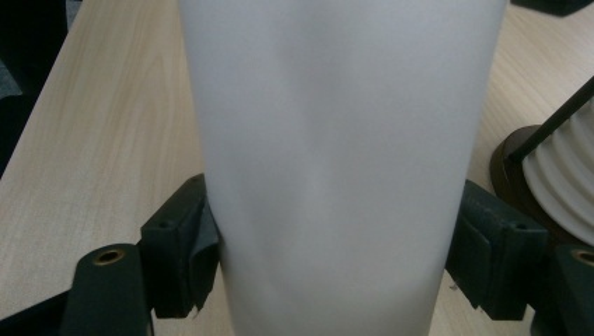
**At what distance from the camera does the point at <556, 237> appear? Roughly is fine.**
Roughly 15 cm

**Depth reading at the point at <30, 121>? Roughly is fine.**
Roughly 17 cm

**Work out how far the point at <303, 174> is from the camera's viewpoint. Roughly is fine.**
Roughly 5 cm

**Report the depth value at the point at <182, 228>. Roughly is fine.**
Roughly 6 cm

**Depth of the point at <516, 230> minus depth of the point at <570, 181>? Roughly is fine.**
Roughly -9 cm

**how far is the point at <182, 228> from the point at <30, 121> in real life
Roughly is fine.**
Roughly 18 cm

